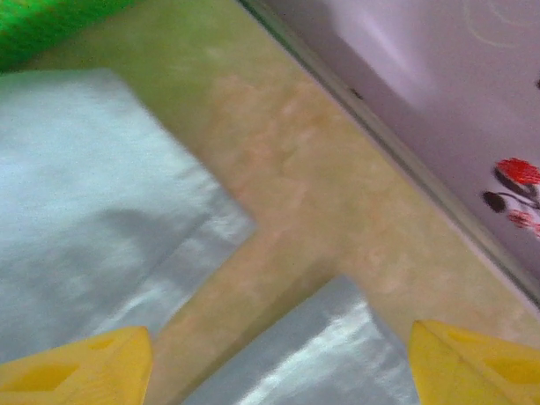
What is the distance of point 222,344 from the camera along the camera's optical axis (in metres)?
0.212

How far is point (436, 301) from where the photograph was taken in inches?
9.65

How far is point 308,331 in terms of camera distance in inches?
8.53

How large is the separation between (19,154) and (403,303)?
26.2cm

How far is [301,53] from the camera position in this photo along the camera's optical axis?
300 millimetres

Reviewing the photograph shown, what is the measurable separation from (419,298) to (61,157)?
0.254 m

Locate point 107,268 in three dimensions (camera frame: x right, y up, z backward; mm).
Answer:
(-100, -40, -211)

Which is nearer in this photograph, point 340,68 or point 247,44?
point 247,44

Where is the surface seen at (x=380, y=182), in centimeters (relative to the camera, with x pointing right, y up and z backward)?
(8.5, 1.5, -26.1)

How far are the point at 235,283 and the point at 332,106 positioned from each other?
0.505 ft

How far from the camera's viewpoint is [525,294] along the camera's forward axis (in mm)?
293

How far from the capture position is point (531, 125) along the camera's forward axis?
234 millimetres

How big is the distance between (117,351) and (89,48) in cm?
23.9

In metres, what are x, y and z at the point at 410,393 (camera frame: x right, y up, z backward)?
(0.094, -0.127, -0.224)

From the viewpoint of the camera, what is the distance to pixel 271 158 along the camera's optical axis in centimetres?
25.0

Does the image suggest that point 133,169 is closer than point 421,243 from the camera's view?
Yes

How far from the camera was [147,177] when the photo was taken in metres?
0.221

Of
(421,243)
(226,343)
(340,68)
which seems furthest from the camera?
(340,68)

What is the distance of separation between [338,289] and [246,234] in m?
0.071

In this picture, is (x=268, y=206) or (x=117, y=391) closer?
(x=117, y=391)

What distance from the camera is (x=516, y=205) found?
28.7cm

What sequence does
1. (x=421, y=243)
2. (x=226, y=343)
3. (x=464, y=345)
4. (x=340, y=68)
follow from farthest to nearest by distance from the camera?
(x=340, y=68)
(x=421, y=243)
(x=226, y=343)
(x=464, y=345)

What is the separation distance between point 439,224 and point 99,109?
0.250 meters
